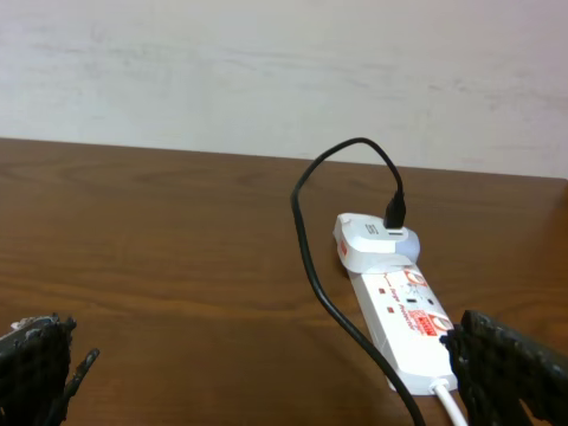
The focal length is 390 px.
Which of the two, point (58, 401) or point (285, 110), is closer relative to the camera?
point (58, 401)

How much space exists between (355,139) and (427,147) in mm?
126

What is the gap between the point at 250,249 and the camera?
15.75 inches

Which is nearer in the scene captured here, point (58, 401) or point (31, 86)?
point (58, 401)

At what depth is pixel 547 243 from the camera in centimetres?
48.6

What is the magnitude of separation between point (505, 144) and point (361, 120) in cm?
25.1

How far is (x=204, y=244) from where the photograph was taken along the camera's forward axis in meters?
0.40

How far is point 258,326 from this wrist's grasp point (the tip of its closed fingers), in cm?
22.7

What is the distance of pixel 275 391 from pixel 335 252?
175 mm

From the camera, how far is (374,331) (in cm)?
31.8

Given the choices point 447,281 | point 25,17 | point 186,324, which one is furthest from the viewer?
point 25,17

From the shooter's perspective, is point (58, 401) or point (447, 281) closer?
point (58, 401)

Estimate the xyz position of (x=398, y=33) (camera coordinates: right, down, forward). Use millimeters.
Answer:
(160, -254, 554)

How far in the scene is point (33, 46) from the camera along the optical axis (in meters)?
0.51

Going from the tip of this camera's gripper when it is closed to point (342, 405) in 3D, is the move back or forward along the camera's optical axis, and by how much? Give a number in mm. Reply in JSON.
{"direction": "forward", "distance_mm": 168}

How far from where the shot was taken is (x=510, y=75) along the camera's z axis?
0.60 meters

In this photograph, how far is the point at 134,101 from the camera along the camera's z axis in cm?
56.3

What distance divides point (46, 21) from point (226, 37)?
248 mm

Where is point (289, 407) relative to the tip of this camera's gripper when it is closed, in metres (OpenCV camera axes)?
(0.011, 0.096, 0.163)

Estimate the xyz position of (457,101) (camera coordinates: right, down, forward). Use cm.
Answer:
(26.7, -17.3, 61.4)

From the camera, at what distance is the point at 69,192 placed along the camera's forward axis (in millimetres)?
460

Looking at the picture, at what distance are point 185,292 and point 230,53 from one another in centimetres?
36.5

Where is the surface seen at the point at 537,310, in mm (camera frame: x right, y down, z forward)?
(238, 92, 380)

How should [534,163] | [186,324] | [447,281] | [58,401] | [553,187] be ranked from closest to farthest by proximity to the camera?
[58,401]
[186,324]
[447,281]
[553,187]
[534,163]

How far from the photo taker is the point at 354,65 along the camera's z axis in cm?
57.0

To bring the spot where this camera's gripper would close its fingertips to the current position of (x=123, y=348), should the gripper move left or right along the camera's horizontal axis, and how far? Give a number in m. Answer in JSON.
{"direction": "left", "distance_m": 0.113}

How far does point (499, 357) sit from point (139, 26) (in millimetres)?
574
